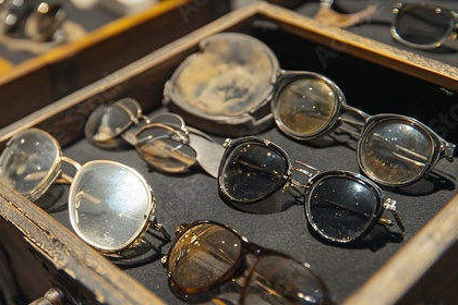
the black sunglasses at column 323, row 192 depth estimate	22.5 in
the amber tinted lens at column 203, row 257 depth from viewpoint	21.9 in
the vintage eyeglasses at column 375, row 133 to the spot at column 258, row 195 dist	3.5 in
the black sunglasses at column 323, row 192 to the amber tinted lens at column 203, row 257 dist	3.4 in
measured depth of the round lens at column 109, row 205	23.3 in
